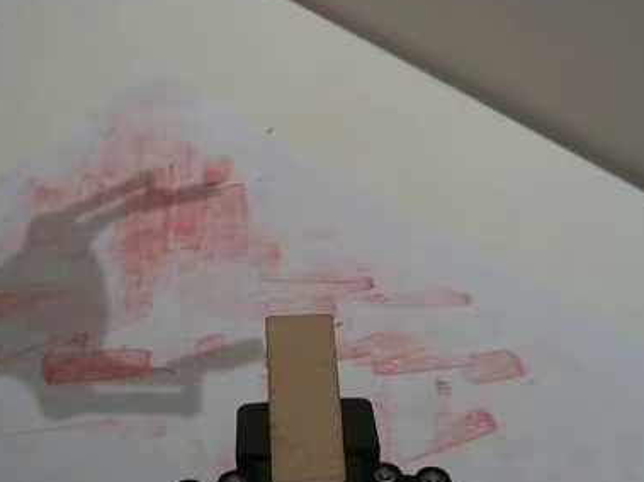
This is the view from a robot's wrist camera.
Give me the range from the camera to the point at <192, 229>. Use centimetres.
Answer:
~28.4 cm
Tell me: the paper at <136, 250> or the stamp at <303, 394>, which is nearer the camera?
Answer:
the stamp
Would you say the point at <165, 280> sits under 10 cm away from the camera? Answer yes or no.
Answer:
no
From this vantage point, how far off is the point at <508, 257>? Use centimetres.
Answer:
~26.6 cm
